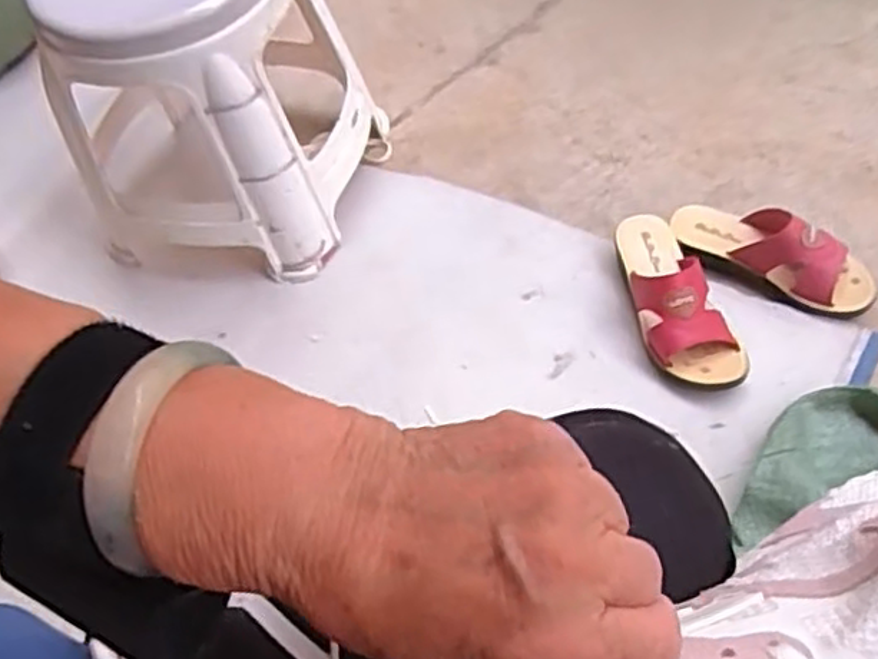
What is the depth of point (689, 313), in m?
0.878
